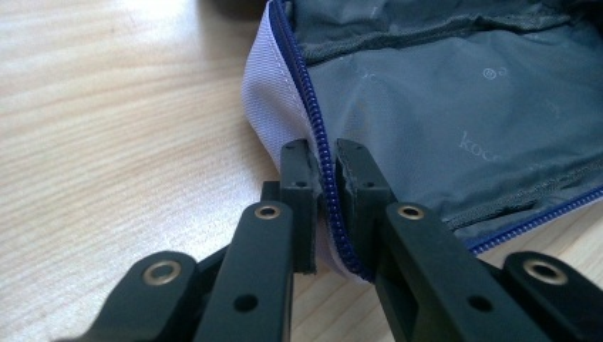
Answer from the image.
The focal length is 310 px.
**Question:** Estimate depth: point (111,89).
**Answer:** 14.2 centimeters from the camera.

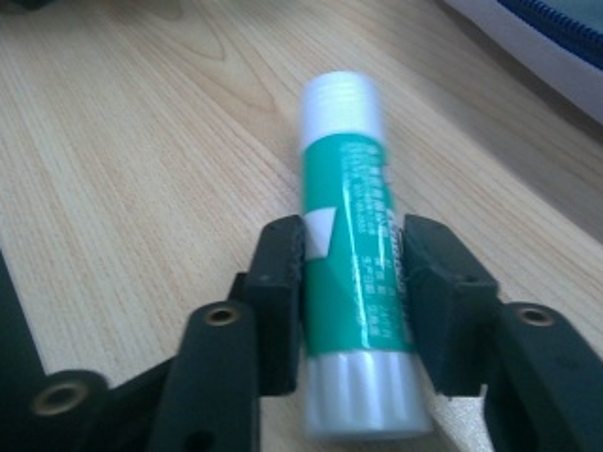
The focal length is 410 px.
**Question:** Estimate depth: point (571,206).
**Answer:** 11.8 centimeters from the camera.

